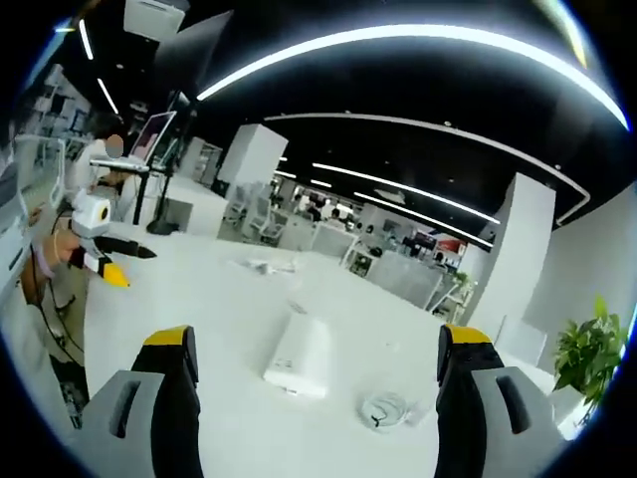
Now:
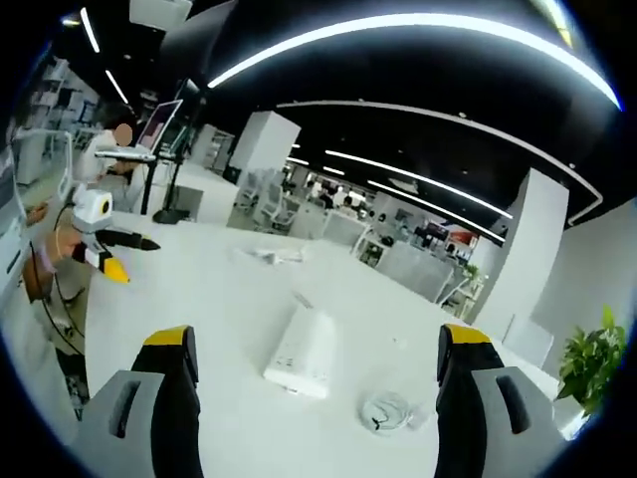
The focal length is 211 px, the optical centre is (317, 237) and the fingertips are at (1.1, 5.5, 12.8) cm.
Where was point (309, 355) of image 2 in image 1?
[306, 357]
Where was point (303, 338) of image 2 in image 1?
[299, 342]
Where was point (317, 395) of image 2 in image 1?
[316, 395]
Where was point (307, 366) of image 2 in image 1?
[306, 368]
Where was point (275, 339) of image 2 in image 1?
[271, 345]
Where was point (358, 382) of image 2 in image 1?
[354, 385]
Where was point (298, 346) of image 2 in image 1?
[295, 349]
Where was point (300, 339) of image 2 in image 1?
[296, 343]
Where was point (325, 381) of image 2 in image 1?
[325, 381]
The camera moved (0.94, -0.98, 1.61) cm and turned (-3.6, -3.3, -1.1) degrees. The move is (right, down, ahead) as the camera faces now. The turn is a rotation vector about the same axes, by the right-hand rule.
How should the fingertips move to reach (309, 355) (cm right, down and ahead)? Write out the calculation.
Same point in image 1: (306, 357)
Lens distortion: too large to triangulate
Depth ~ 28.4 cm
Right of the camera ~ -1.3 cm
Down from the camera ~ 17.7 cm
From the fingertips = (right, down, depth) - fingertips = (-1.3, 17.7, 28.4) - (1.1, 5.5, 12.8) = (-2.4, 12.2, 15.6) cm
Between the fingers? no
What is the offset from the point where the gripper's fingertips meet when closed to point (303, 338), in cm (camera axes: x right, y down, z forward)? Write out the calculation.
Same point in image 1: (299, 342)
Lens distortion: too large to triangulate
Depth ~ 31.6 cm
Right of the camera ~ -2.3 cm
Down from the camera ~ 16.3 cm
From the fingertips = (right, down, depth) - fingertips = (-2.3, 16.3, 31.6) - (1.1, 5.5, 12.8) = (-3.4, 10.8, 18.8) cm
Between the fingers? no
